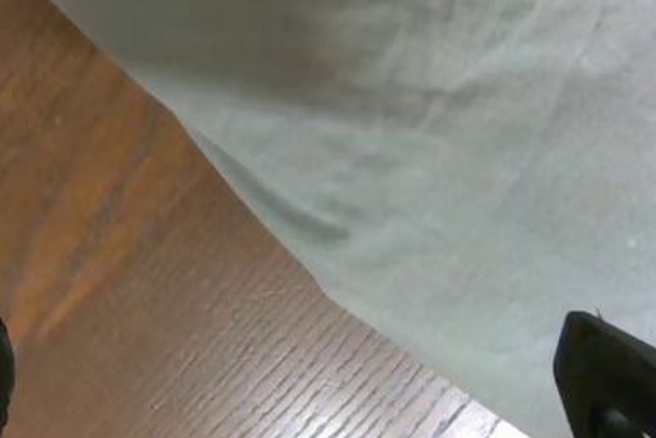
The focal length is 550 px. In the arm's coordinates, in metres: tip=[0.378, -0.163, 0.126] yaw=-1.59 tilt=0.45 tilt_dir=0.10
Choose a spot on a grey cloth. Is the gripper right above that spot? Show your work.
Grey cloth: at (479, 53)
Going straight down, the gripper lands at: (297, 261)
Gap right in the image ≈ 0.062 m
Gap up in the image ≈ 0.072 m
Image right, in the arm's axes = (cos(yaw), sin(yaw)) = (cos(-1.59), sin(-1.59)) = (-0.019, -1.000)
Image up, in the arm's axes = (-sin(yaw), cos(yaw)) = (1.000, -0.019)
Move = gap right × image right + gap up × image up = 0.062 × (-0.019, -1.000) + 0.072 × (1.000, -0.019) = (0.071, -0.063) m
Target = tip + move = (0.378, -0.163) + (0.071, -0.063) = (0.449, -0.226) m
Length of the move = √(0.071² + (-0.063)²) = 0.095 m
Lined up (within 0.02 m)? 0.095 ≥ 0.02, so no
